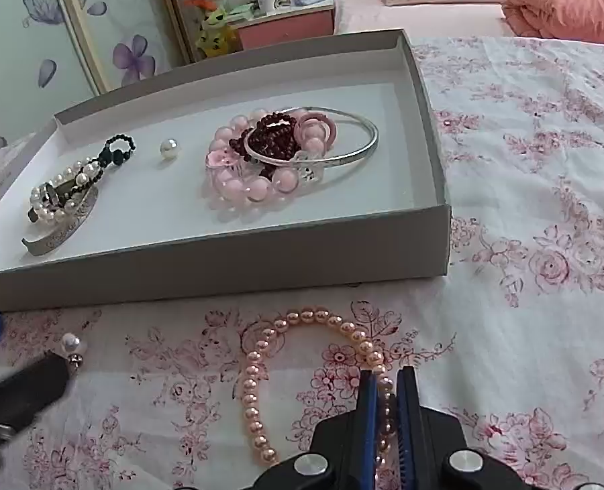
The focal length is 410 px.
Question: Let me know the depth of the surface at 372,248. Give it in mm. A rough figure will do.
Answer: 139 millimetres

Question: From where this photo was taken, how far away is the surface at 535,410, in mm? A rough figure will do.
Answer: 104 millimetres

Question: What is the depth value of the surface at 360,411, in mm? A rough figure will do.
Answer: 93 millimetres

